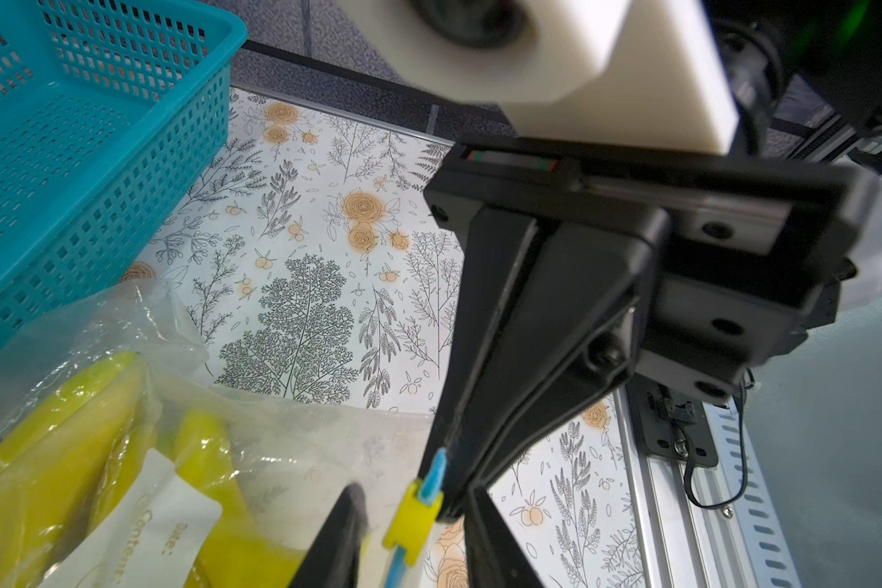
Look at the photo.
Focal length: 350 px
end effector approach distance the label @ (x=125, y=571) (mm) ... 25
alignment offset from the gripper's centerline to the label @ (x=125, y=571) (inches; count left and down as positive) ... [+5.0, +3.2]
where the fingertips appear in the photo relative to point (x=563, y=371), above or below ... below
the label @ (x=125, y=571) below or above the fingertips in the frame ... below
